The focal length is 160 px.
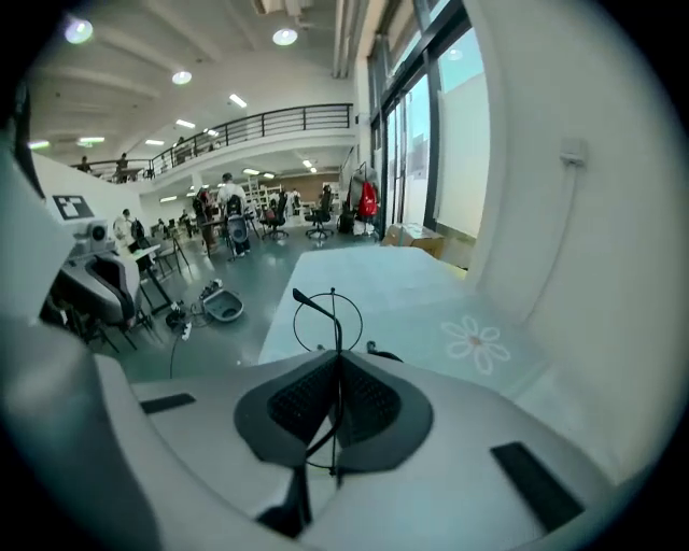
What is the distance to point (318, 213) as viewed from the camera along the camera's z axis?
356.1 centimetres

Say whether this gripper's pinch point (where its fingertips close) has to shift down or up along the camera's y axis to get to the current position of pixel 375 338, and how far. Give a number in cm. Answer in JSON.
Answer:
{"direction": "down", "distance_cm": 8.1}

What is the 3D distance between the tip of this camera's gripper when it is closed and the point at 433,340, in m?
0.279

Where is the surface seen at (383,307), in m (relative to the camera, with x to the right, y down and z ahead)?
(0.103, 0.088, 0.396)

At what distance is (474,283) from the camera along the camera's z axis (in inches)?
27.11

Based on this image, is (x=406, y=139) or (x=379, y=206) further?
(x=379, y=206)

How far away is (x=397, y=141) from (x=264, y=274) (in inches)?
109.16

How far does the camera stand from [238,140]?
11.450 ft

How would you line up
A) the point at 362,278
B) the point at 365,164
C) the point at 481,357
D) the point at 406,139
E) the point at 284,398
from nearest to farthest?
1. the point at 284,398
2. the point at 481,357
3. the point at 362,278
4. the point at 406,139
5. the point at 365,164

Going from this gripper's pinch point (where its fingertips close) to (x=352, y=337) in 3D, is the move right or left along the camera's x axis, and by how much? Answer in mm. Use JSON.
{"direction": "right", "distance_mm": 27}

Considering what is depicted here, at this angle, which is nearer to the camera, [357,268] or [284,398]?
[284,398]

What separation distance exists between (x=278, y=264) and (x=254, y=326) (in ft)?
4.573

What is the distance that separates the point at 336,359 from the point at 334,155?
16.938 ft

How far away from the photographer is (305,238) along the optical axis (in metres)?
3.767

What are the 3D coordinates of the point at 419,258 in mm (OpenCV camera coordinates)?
(331, -58, 662)

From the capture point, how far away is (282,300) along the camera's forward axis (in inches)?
17.09

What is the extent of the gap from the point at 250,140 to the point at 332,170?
254.2 centimetres

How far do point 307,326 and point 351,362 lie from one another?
27.5cm

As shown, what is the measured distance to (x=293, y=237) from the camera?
3908mm

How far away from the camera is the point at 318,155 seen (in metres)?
3.996

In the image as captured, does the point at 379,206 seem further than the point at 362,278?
Yes

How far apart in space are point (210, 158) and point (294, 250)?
4273mm

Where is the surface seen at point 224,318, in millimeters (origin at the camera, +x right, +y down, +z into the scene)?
(-1178, 457, 1379)

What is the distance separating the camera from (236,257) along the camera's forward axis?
291.5 centimetres

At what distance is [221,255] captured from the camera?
3049 mm

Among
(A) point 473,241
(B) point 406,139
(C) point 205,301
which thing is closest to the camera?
(A) point 473,241

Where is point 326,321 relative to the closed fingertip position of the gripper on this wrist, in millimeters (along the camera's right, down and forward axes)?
(-30, 60, 256)
